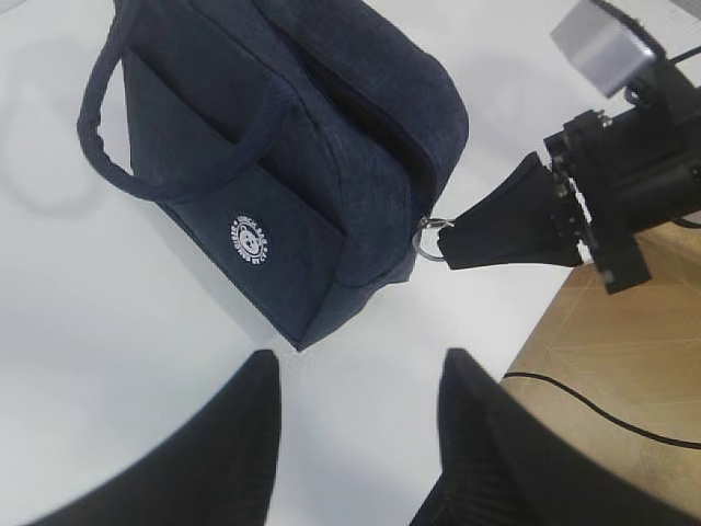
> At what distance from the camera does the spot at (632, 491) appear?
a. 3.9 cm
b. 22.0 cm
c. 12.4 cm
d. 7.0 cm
d. 7.0 cm
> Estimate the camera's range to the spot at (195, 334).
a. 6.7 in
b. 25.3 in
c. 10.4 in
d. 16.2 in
d. 16.2 in
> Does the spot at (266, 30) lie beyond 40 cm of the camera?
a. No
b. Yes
a. No
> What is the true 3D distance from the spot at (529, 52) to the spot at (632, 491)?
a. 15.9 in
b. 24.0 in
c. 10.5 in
b. 24.0 in
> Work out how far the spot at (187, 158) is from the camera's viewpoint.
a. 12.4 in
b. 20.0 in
a. 12.4 in
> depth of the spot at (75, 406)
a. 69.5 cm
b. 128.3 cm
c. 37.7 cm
c. 37.7 cm
